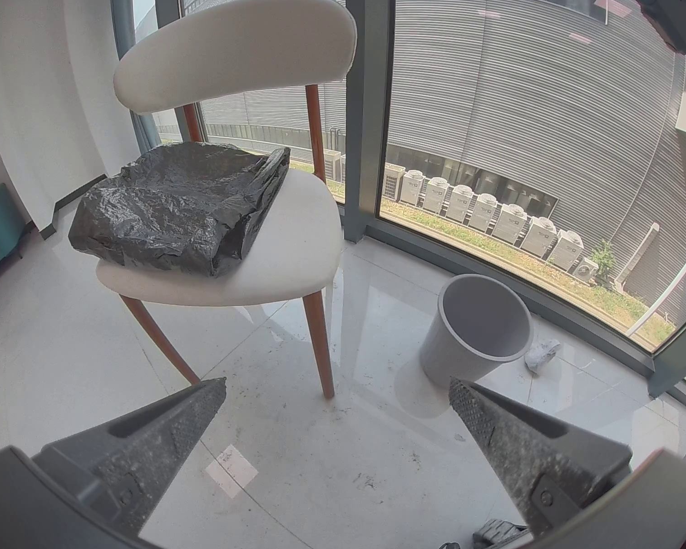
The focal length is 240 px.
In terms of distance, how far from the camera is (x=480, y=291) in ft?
1.718

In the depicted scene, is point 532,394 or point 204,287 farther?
point 532,394

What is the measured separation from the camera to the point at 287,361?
62.9cm

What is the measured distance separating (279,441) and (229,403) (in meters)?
0.166

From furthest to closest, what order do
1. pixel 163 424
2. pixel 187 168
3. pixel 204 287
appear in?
pixel 187 168 > pixel 204 287 > pixel 163 424

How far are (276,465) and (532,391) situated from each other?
28.76 inches

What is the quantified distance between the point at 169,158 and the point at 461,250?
3.230ft

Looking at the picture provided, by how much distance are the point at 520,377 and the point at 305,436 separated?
0.641m

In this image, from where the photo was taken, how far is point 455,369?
0.468m

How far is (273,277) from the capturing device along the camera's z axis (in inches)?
10.28

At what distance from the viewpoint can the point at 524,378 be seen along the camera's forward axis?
23.03 inches

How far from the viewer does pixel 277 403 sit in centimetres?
54.4

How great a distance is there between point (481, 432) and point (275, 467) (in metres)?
0.567

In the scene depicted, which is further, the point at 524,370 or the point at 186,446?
the point at 524,370

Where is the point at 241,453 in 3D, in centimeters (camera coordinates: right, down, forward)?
(-23.3, 42.7, 44.6)

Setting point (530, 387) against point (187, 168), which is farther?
point (530, 387)

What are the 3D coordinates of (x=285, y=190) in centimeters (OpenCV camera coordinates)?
(-10.5, -15.4, 41.1)

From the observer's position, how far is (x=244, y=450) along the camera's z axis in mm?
452

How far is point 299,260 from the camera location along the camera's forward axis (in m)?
0.284

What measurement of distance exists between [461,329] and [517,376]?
0.861ft

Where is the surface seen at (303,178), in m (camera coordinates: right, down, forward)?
(-0.081, -0.199, 0.461)

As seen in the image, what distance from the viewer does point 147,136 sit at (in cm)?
154.8

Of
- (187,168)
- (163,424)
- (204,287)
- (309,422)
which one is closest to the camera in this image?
(163,424)
